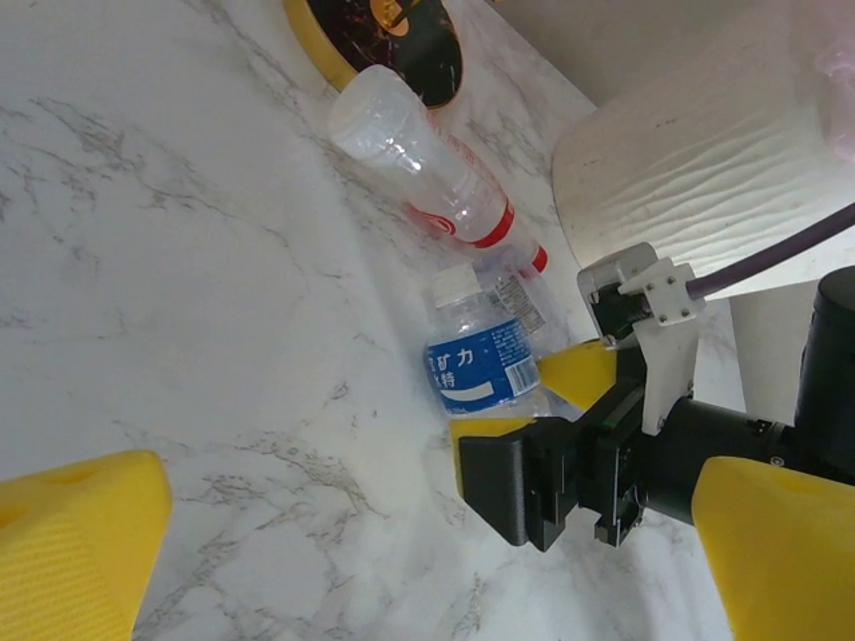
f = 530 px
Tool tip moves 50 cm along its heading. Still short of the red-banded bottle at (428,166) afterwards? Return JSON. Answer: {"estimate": false}
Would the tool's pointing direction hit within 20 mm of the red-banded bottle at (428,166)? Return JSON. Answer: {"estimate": true}
